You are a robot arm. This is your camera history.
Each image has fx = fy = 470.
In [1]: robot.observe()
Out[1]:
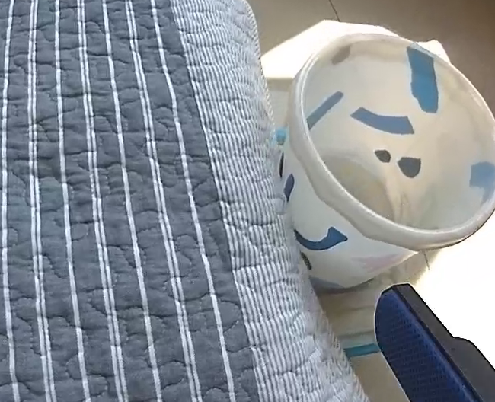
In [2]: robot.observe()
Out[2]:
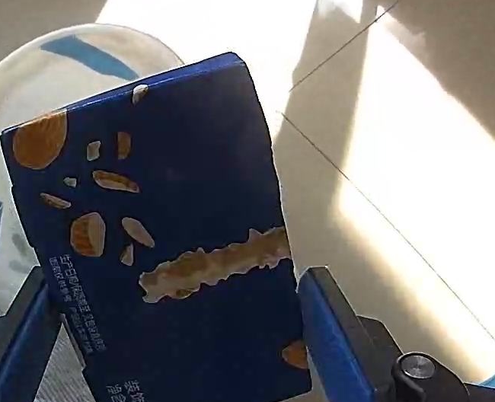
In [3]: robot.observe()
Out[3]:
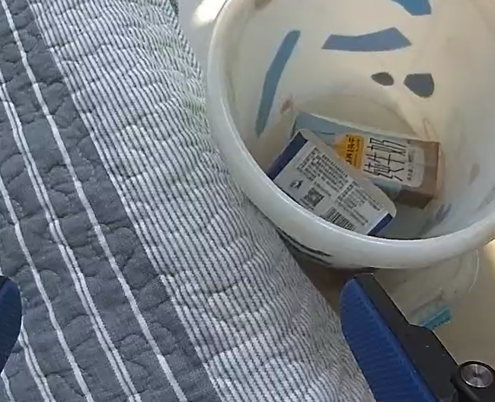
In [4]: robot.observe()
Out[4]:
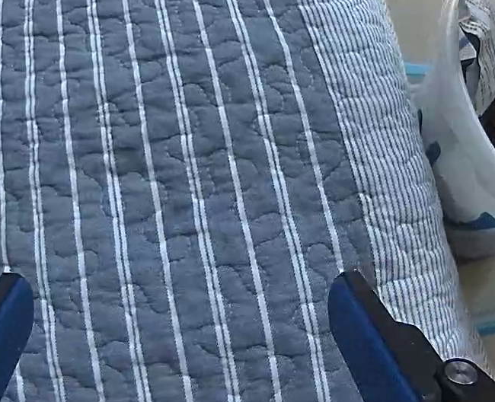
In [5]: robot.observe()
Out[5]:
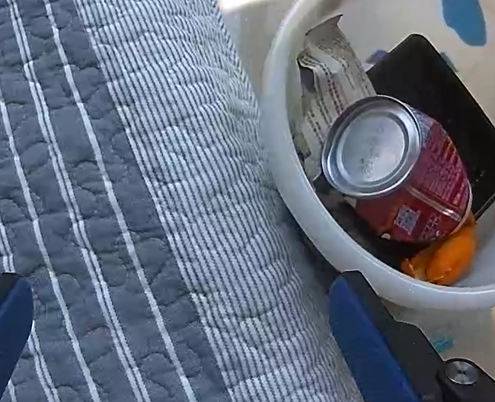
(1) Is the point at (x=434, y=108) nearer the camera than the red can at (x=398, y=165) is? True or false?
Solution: false
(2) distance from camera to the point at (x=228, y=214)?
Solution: 24.9 cm
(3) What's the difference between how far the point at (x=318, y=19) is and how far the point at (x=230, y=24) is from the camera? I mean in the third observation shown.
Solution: 7.9 cm
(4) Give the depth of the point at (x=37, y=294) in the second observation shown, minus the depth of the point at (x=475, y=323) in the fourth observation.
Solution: -31.3 cm
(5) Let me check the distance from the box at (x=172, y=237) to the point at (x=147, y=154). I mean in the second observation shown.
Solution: 2.0 cm
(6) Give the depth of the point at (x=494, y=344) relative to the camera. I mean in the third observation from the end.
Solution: 52.2 cm
